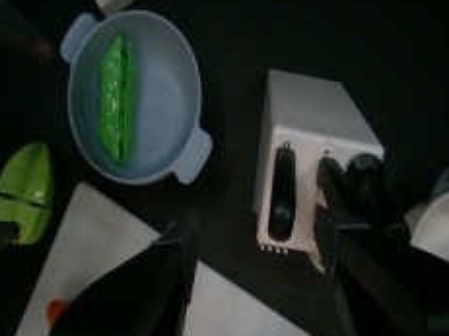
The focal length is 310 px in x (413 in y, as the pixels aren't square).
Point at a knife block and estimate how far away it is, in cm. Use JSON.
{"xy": [315, 162], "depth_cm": 19.5}
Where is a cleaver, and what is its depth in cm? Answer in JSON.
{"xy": [282, 193], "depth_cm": 15.4}
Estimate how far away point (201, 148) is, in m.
0.276
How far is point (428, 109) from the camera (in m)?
0.334
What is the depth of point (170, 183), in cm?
32.8
